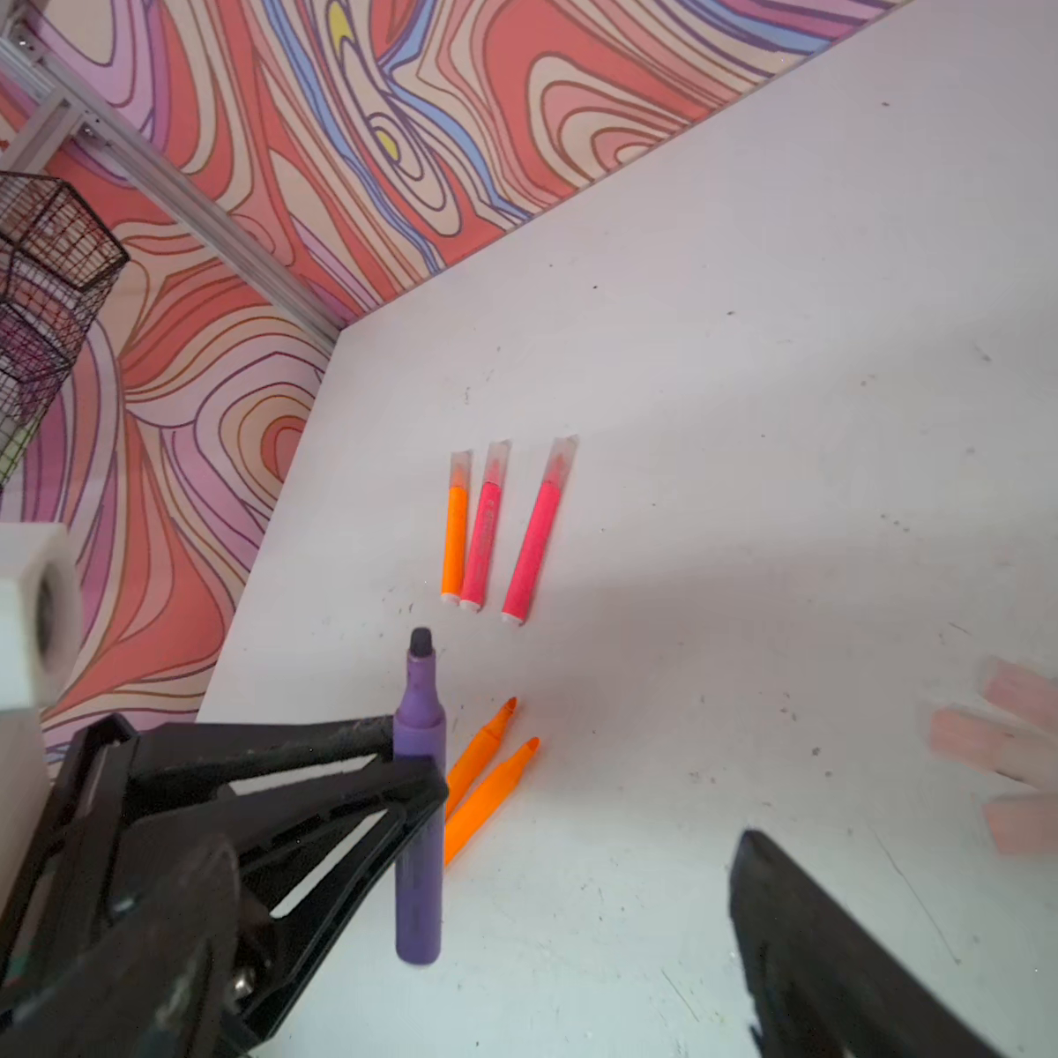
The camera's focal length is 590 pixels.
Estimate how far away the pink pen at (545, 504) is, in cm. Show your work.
True size ≈ 13.9 cm
Edge pixels: (512, 622), (565, 438)
Apparent size = √((565 − 512)² + (622 − 438)²) = 191 px
Distance = focal length × true size / apparent size = 590 × 13.9 / 191 = 42.9 cm
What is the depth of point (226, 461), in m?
0.769
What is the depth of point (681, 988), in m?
0.260
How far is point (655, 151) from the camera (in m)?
0.552
